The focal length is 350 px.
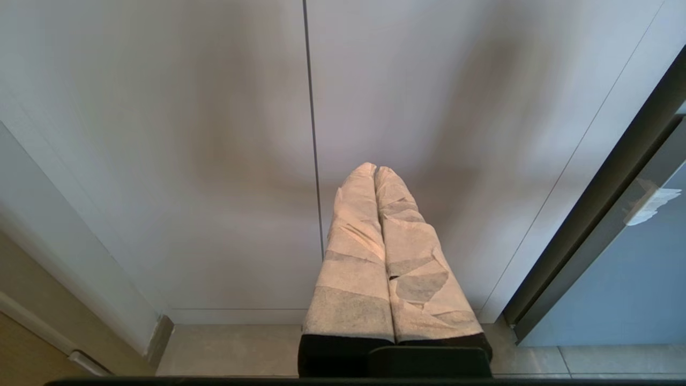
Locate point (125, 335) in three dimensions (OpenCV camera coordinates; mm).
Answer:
(-489, 324, 812)

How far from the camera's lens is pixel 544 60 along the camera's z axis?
48.8 centimetres

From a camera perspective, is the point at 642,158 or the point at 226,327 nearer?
the point at 642,158

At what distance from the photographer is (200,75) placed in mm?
491

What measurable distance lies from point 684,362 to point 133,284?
4.980ft

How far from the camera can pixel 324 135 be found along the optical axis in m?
0.571

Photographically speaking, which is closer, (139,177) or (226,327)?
(139,177)

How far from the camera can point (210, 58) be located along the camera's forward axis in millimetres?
474

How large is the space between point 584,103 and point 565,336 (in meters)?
0.736

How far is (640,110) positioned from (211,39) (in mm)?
679

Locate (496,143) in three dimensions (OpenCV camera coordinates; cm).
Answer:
(26.6, -8.7, 59.0)

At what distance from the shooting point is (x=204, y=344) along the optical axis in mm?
1007

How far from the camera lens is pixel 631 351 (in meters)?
1.024

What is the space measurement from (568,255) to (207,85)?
0.814 meters

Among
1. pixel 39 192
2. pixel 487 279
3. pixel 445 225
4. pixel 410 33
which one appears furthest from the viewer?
pixel 487 279

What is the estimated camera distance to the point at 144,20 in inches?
17.18

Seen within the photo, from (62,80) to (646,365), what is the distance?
1.506 metres

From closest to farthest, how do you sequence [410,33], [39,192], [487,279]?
[410,33]
[39,192]
[487,279]

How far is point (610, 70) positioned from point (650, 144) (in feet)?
0.566

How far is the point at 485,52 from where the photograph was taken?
1.571 feet

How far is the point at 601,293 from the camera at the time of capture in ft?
2.615

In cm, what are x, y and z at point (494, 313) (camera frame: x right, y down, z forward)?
(46.6, 35.2, 104.1)
